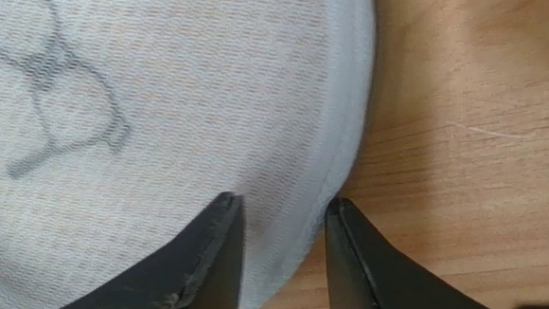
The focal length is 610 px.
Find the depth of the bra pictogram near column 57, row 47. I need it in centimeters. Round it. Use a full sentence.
From the viewpoint of this photo, the bra pictogram near column 57, row 47 is 15 centimeters away.
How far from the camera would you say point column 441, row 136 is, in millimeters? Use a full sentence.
The z-distance from the camera to point column 441, row 136 is 144 millimeters.
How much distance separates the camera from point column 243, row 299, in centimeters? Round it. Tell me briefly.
Point column 243, row 299 is at a depth of 16 centimeters.
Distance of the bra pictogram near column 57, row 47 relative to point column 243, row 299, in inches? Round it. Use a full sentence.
Measured in 3D, the distance from point column 243, row 299 to the bra pictogram near column 57, row 47 is 3 inches.
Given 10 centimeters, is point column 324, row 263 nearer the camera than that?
no
